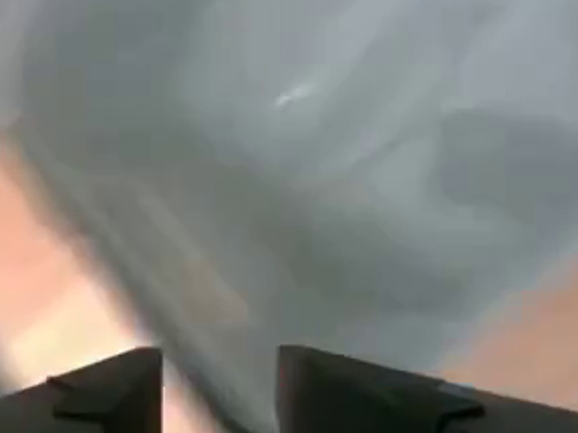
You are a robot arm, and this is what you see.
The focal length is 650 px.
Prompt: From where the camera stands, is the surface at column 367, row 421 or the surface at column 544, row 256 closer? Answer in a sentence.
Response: It's the surface at column 367, row 421.

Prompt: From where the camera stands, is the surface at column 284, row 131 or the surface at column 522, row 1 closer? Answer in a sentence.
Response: It's the surface at column 522, row 1.

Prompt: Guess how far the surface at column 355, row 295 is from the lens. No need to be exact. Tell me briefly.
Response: Somewhere near 26cm.

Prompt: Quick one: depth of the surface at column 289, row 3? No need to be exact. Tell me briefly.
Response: About 25cm from the camera.

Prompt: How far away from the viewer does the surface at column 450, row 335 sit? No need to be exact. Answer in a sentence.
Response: It's roughly 25cm from the lens.

